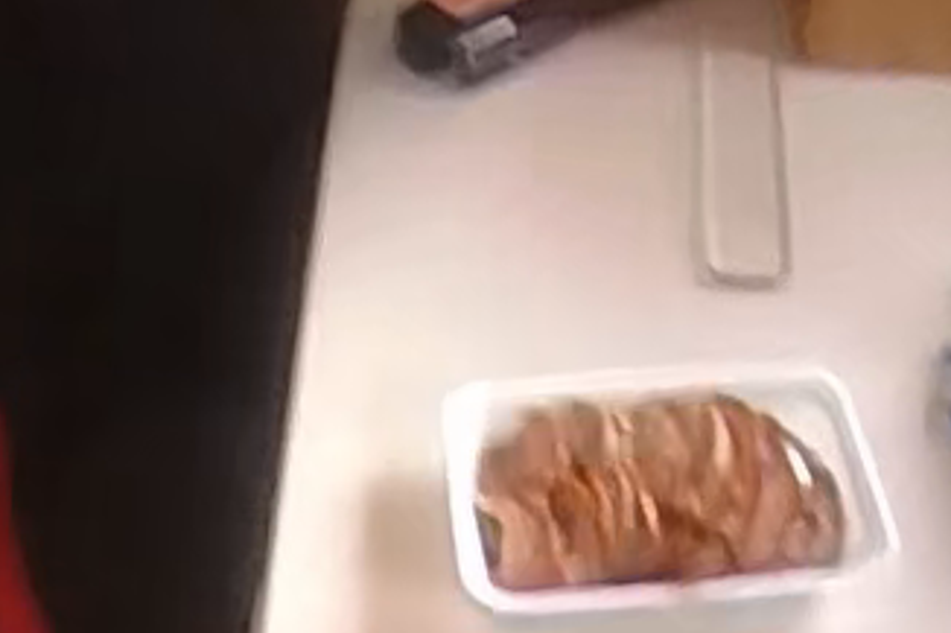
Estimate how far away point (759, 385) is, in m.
0.663
